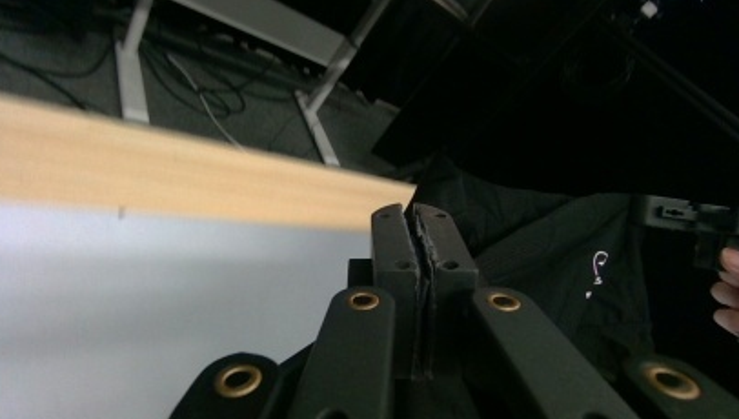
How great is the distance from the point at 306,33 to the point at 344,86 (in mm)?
615

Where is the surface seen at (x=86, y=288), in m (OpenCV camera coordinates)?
(-0.129, 0.036, 0.178)

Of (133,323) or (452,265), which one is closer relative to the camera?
(452,265)

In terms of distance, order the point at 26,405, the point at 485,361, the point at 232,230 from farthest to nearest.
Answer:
the point at 232,230
the point at 26,405
the point at 485,361

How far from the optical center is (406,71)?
216.4cm

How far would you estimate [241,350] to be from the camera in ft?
0.67

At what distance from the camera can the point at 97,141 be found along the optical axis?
24.4 cm

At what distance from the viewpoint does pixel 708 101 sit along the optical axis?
102.0 cm

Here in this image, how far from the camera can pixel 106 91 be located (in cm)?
112.0

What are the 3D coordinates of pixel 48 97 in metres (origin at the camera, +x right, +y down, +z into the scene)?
(-0.802, -0.280, 0.981)

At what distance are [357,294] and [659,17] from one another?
1.44 m

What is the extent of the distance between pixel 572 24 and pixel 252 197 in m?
1.24

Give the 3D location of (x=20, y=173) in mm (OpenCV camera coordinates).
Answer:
(-184, -19, 207)

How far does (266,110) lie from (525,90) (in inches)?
38.67

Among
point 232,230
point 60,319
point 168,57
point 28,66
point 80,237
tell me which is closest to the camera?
point 60,319

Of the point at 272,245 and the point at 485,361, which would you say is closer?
the point at 485,361

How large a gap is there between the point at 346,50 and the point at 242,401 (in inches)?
67.75

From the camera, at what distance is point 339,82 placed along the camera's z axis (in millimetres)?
2134

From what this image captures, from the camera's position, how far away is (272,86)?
5.723 ft

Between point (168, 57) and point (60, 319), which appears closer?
point (60, 319)

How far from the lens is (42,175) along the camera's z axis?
0.700 ft

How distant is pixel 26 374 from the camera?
14.7cm

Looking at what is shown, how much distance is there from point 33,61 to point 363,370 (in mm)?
1366
